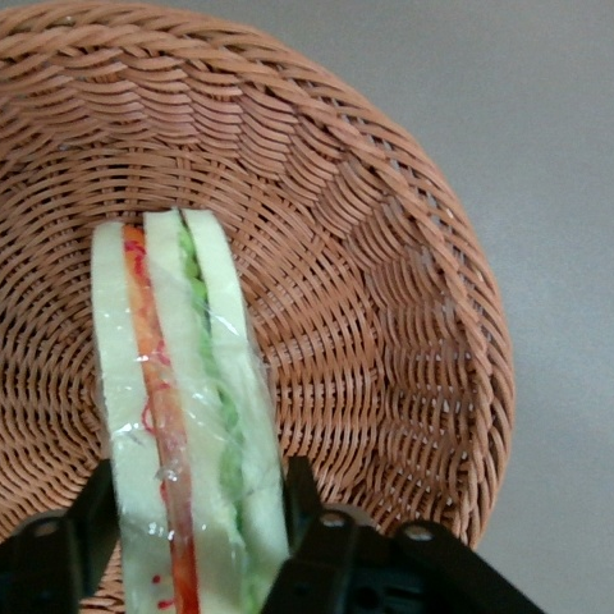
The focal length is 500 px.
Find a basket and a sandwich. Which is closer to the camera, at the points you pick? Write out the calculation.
Basket: at (23, 127), depth ≈ 18.5 cm
Sandwich: at (186, 395), depth ≈ 14.3 cm
Depths: 14.3 < 18.5
Closer to the camera: sandwich
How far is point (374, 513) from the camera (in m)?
0.230
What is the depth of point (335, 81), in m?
0.163
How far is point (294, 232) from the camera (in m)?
0.212
